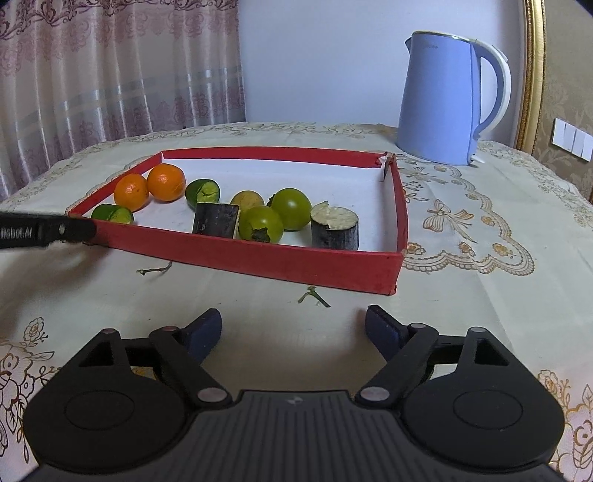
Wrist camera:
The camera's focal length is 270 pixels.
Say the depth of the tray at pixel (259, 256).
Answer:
7.0 inches
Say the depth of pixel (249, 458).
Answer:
1.5 inches
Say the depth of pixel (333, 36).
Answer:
34.6 inches
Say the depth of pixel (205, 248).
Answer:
7.3 inches
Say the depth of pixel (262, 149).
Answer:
13.1 inches
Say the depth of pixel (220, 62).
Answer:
43.4 inches
